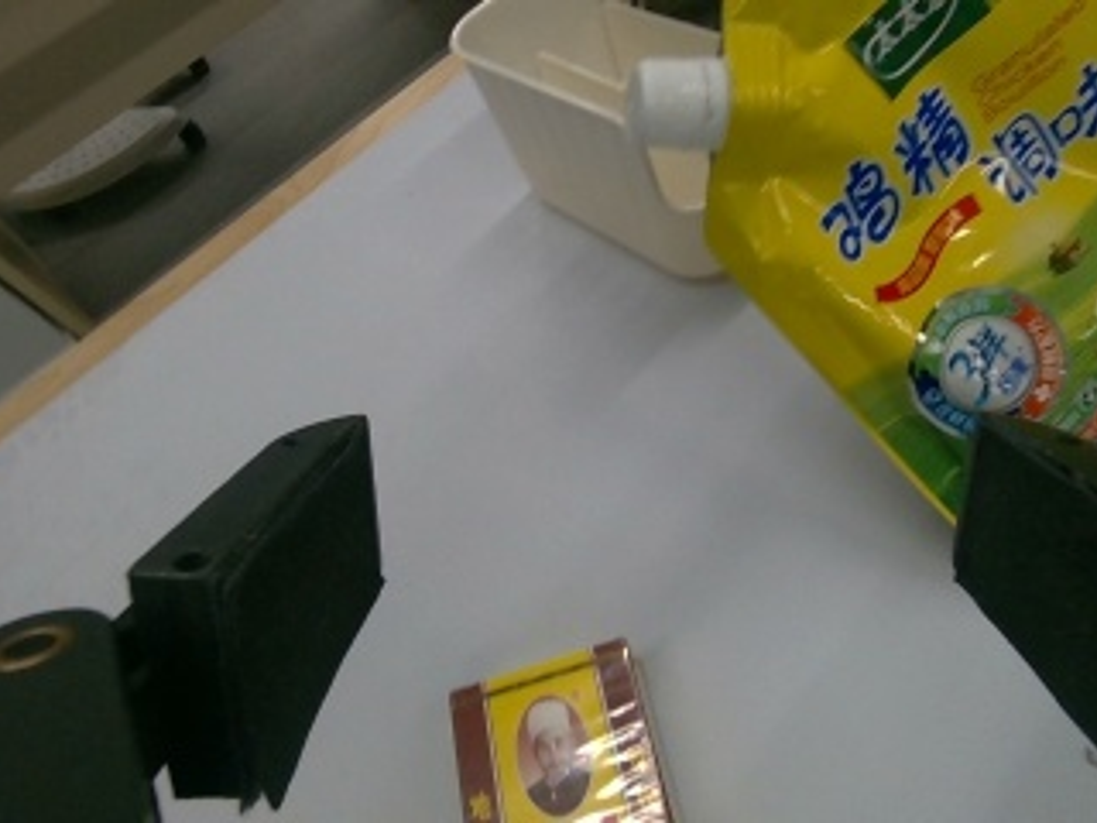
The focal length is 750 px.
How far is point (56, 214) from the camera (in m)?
1.707
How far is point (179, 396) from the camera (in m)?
0.374
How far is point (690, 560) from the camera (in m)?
0.263
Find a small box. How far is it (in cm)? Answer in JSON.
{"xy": [553, 728], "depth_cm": 22.0}
